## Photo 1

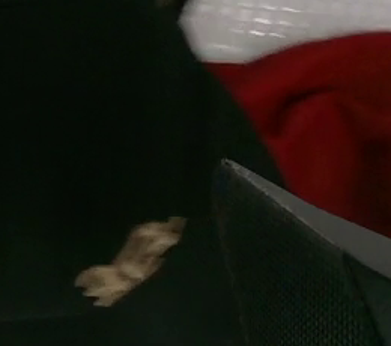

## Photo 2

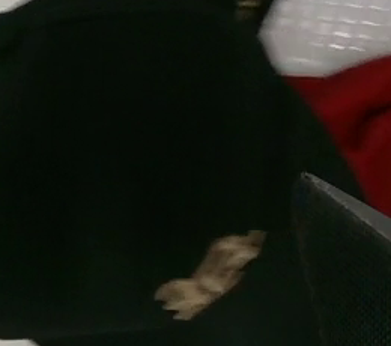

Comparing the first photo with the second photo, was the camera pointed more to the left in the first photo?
no
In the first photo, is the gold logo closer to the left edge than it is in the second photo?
yes
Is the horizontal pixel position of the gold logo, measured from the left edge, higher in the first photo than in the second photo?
no
